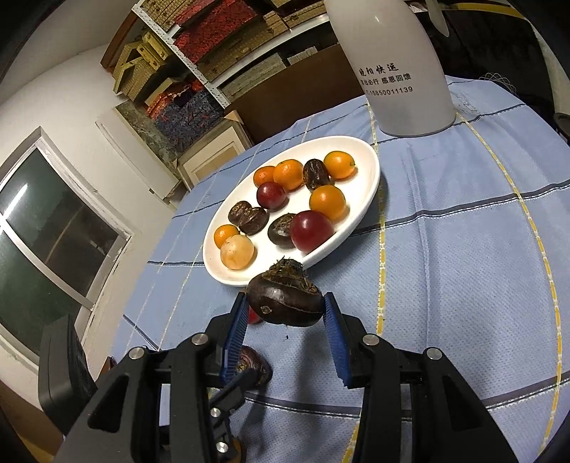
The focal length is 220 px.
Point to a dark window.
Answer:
(46,228)

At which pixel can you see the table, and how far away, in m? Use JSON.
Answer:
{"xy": [445, 249], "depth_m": 0.145}

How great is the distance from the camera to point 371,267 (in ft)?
0.590

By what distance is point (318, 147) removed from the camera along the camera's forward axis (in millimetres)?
319

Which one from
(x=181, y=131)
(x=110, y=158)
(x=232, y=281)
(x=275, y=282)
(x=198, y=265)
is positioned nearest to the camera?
(x=275, y=282)

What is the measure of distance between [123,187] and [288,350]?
4.898ft

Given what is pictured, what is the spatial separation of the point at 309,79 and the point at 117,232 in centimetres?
147.0

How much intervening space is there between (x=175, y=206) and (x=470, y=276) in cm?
164.4

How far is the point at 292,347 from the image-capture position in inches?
6.82

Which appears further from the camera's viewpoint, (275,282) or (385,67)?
(385,67)

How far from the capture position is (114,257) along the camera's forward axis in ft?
3.624

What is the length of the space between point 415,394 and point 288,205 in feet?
0.873

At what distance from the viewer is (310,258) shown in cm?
17.2

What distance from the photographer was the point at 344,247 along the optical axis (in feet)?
0.687

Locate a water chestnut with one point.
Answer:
(285,299)

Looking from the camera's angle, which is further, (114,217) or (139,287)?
(114,217)

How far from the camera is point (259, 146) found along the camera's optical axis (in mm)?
565

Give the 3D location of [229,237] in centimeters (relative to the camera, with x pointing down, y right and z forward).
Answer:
(-0.6, -6.9, 25.9)

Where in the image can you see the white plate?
[370,178]

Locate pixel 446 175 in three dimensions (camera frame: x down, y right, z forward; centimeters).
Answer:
(-7.2, 17.2, 18.2)

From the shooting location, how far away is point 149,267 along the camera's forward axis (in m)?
0.511
